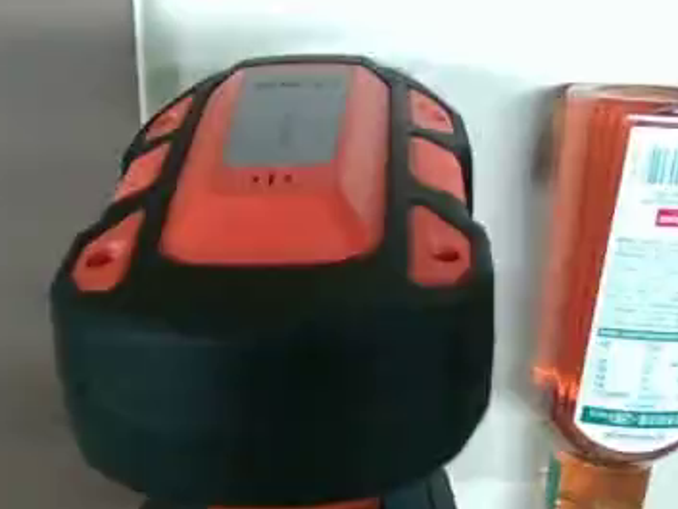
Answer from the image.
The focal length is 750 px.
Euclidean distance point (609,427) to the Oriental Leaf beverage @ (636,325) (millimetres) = 41
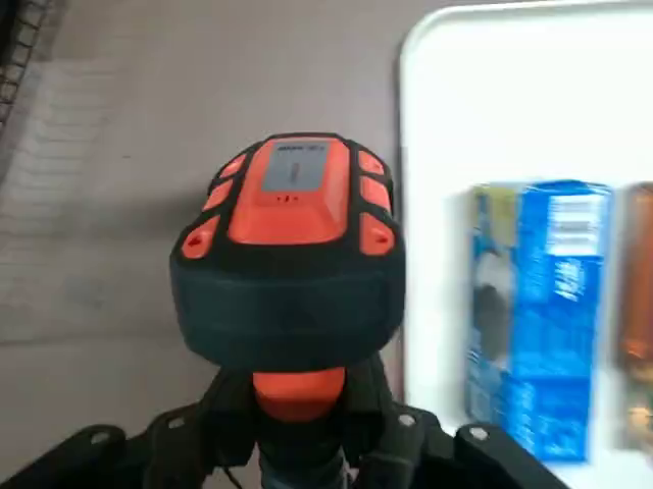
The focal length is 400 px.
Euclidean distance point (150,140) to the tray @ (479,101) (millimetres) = 226
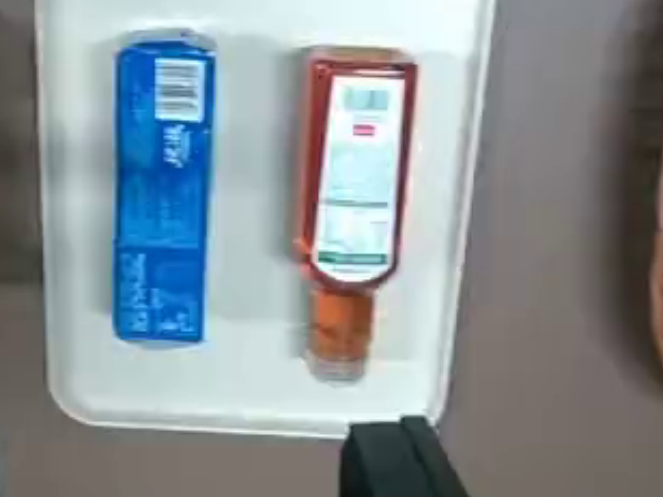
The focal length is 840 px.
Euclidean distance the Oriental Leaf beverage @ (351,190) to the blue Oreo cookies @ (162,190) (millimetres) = 105
